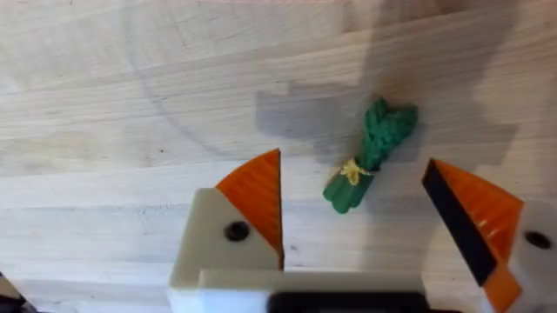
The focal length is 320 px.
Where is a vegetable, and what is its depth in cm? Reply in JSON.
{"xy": [368, 156], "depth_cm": 23.1}
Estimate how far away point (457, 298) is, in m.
0.315
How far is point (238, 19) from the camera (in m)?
0.223
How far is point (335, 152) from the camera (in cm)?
25.9
